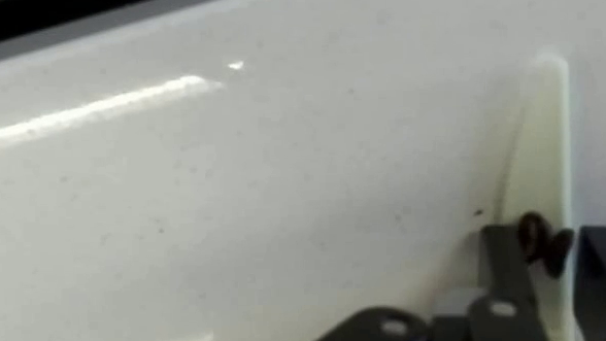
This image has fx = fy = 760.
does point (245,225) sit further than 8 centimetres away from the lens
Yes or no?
yes
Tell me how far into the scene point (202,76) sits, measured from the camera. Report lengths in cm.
From the lens, point (202,76) is about 15.7 centimetres away.
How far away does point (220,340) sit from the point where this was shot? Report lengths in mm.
Measured from the camera, point (220,340) is 178 millimetres away.
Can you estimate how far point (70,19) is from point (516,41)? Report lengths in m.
distance from point (516,41) to point (70,19) is roughly 0.122 metres
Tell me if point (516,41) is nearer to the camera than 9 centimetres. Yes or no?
no
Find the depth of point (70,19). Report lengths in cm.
In this image, the depth of point (70,19) is roughly 21.4 centimetres.
